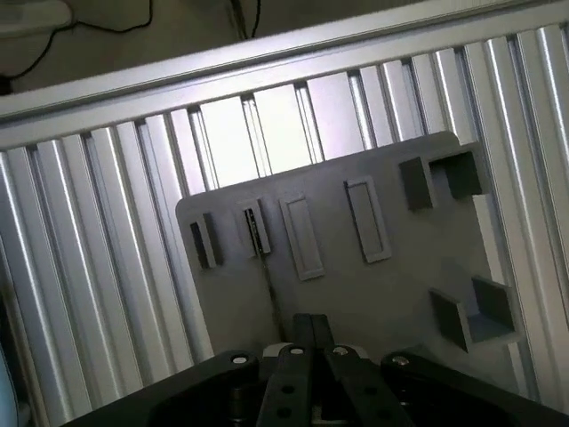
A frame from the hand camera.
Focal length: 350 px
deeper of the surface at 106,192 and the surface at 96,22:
The surface at 96,22.
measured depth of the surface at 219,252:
0.244m.
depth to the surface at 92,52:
1.038m.
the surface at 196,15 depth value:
1.037m.
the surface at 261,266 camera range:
0.246m.
